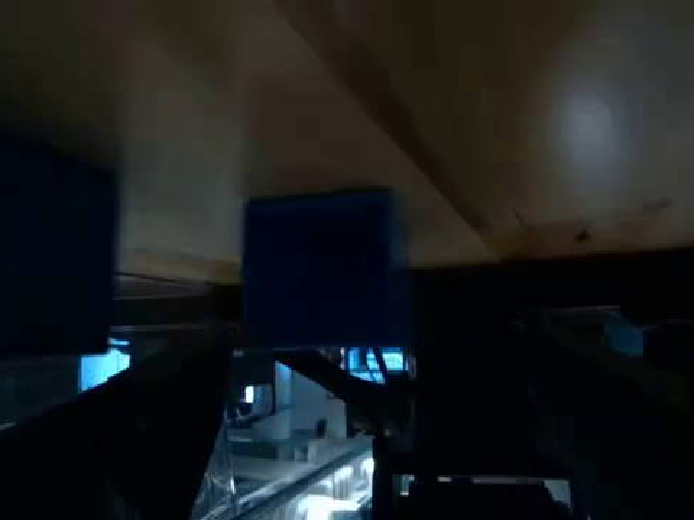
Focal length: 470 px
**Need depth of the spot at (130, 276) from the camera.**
~21.4 centimeters

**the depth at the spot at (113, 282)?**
~8.2 centimeters

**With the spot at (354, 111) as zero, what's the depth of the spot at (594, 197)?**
~3.9 centimeters

